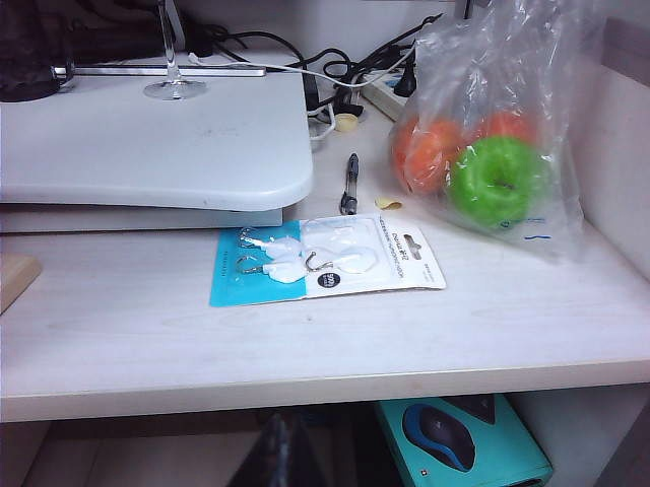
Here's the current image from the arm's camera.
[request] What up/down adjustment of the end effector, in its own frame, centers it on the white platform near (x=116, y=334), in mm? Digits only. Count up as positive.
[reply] -133
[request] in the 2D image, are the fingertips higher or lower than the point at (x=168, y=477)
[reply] higher
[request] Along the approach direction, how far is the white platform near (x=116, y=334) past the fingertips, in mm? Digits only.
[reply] 167
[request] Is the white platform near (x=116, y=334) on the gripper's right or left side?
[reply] left
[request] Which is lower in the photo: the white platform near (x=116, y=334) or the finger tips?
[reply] the finger tips
